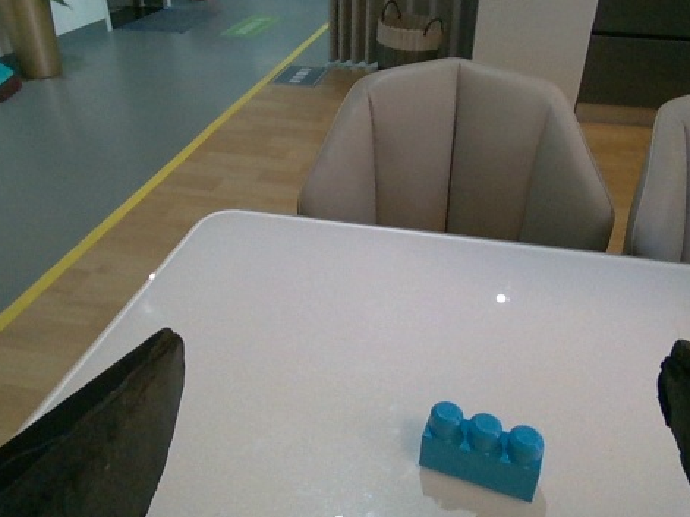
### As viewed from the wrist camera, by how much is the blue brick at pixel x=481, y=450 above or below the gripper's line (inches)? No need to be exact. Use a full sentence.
On the wrist cam picture, the blue brick at pixel x=481, y=450 is away from where the fingers aim, vertically, by 12 inches down.

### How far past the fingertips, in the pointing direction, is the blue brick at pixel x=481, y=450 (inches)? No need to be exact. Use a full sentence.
The approach depth from the fingertips to the blue brick at pixel x=481, y=450 is about 9 inches.

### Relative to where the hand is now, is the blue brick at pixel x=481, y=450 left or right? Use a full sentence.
Relative to the end effector, the blue brick at pixel x=481, y=450 falls on the right.

